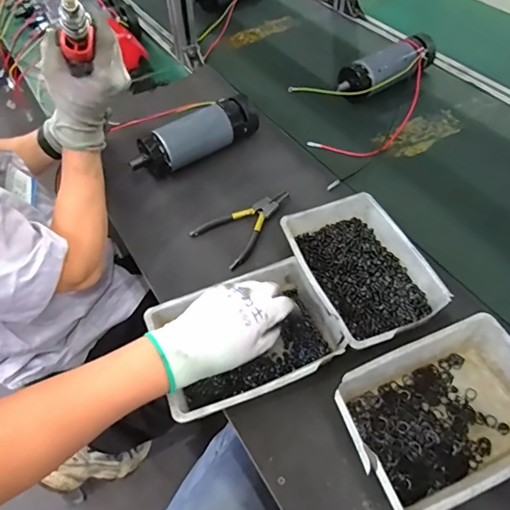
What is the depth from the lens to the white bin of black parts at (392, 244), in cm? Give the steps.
Edge pixels: (328, 202), (408, 329)
Actual span across the line of sight ≈ 19.5 cm
Span in pixels = sqrt((408 - 328)^2 + (329 - 202)^2) = 150 px
Focal length ≈ 440 px
Distance from the camera = focal length * actual span / span in pixels = 440 * 19.5 / 150 = 57.2 cm
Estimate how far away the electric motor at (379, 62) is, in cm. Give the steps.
Edge pixels: (336, 89), (435, 46)
Actual span across the line of sight ≈ 21.7 cm
Span in pixels = sqrt((435 - 336)^2 + (89 - 46)^2) = 108 px
Distance from the camera = focal length * actual span / span in pixels = 440 * 21.7 / 108 = 88.4 cm
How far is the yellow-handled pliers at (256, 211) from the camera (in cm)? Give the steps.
Edge pixels: (189, 234), (288, 193)
Actual span across the line of sight ≈ 16.2 cm
Span in pixels = sqrt((288 - 189)^2 + (234 - 193)^2) = 107 px
Distance from the camera = focal length * actual span / span in pixels = 440 * 16.2 / 107 = 66.6 cm
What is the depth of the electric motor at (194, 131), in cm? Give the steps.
Edge pixels: (130, 166), (252, 109)
Actual span across the line of sight ≈ 23.1 cm
Span in pixels = sqrt((252 - 130)^2 + (166 - 109)^2) = 135 px
Distance from the camera = focal length * actual span / span in pixels = 440 * 23.1 / 135 = 75.3 cm
